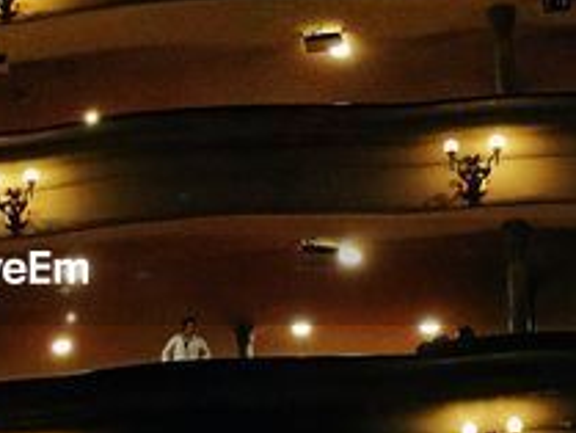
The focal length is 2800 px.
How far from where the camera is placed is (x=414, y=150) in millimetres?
31865

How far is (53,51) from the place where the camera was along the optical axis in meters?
35.7

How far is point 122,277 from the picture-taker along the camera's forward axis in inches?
1345

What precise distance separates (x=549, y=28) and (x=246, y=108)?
457cm

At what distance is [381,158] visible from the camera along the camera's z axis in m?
31.9

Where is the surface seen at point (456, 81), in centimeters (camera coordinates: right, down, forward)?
(220, -177, 3663)

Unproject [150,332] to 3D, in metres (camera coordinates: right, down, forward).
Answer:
(-1.80, 1.52, 36.89)

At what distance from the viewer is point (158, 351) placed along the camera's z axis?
37.5m

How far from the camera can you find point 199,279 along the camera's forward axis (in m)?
34.6

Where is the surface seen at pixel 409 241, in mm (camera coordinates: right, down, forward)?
(1434, 292, 33004)

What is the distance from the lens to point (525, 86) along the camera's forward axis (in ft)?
118

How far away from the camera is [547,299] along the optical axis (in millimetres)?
34889

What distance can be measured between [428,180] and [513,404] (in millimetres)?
3282

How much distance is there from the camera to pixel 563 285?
113 feet
